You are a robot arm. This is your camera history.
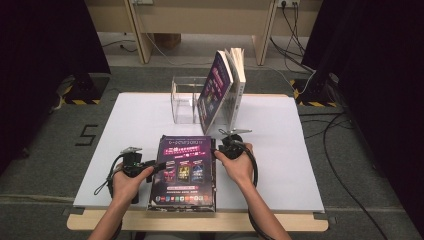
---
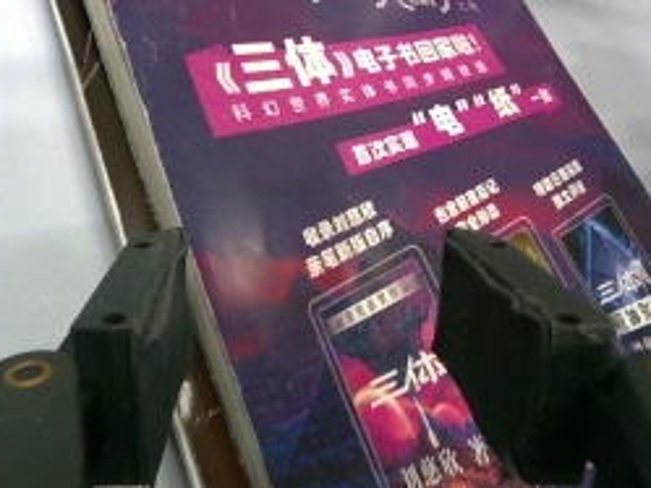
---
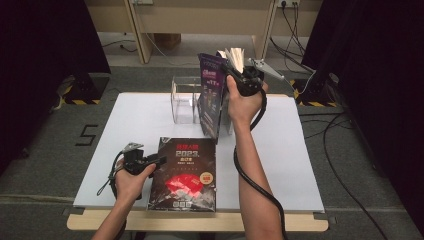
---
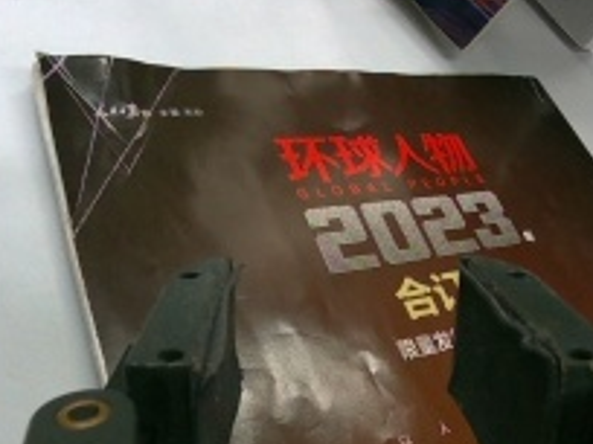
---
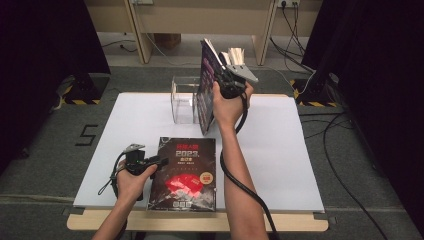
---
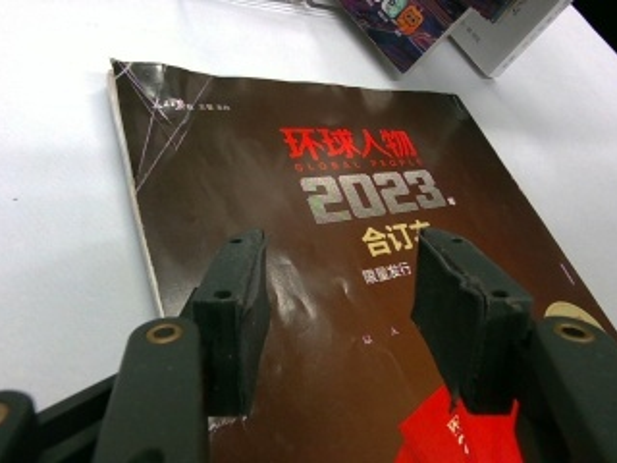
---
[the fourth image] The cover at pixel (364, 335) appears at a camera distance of 17 centimeters.
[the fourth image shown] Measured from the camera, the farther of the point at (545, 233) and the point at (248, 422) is the point at (545, 233).
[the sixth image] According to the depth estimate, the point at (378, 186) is 20 centimeters from the camera.
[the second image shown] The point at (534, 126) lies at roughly 20 centimeters from the camera.
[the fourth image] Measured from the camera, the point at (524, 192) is 23 centimeters away.
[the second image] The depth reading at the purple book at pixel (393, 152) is 16 centimeters.
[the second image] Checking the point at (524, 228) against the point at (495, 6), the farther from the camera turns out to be the point at (495, 6).
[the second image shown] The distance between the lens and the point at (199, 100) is 13 centimeters.
